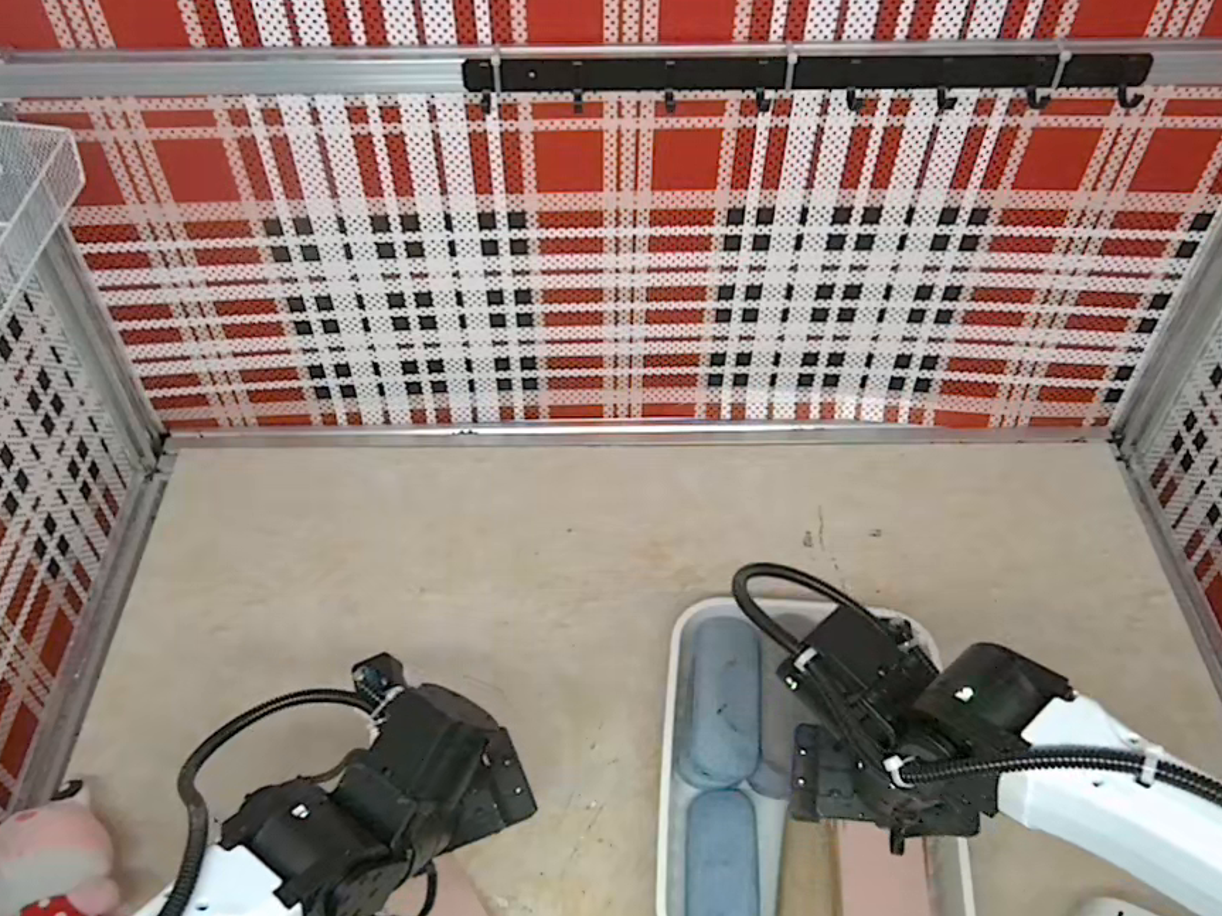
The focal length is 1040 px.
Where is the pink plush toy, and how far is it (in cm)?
(29, 858), 83.5 cm
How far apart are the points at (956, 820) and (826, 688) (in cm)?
17.2
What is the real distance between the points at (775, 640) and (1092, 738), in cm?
18.6
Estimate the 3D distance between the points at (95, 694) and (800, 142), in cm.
87.4
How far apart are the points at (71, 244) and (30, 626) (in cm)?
39.0
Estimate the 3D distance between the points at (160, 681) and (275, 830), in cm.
55.4
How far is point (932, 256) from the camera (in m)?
1.112
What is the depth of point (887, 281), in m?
1.136
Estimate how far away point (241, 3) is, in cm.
88.4
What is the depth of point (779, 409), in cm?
128.1
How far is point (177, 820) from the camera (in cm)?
93.4
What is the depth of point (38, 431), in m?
1.058
